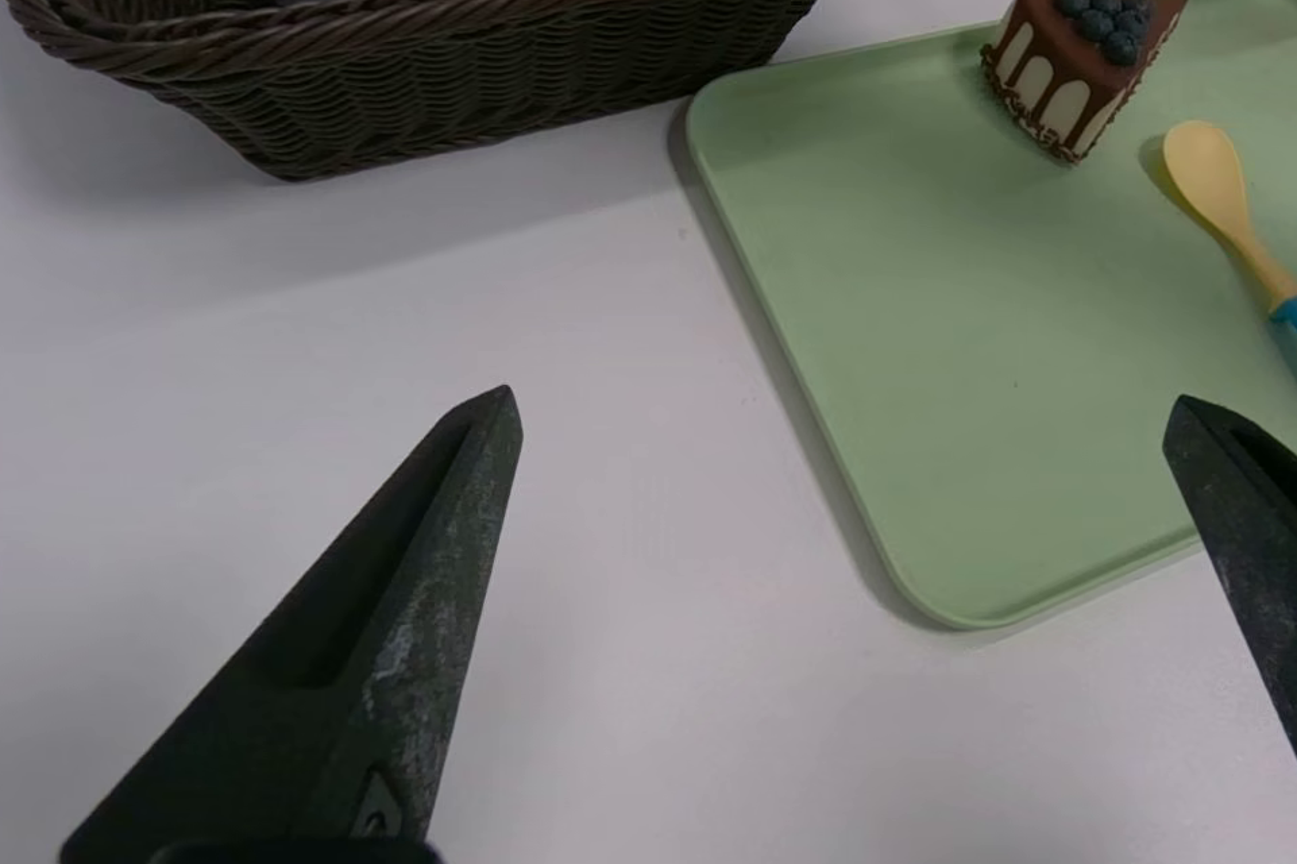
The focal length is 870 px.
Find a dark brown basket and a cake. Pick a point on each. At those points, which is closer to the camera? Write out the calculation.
Dark brown basket: pixel (489, 47), depth ≈ 30.6 cm
Cake: pixel (1070, 54), depth ≈ 38.0 cm
Comparison: 30.6 < 38.0
Closer to the camera: dark brown basket
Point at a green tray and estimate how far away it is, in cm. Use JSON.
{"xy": [1004, 301], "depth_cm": 37.3}
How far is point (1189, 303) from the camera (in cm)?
38.7
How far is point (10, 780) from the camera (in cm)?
25.4
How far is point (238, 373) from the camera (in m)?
0.316
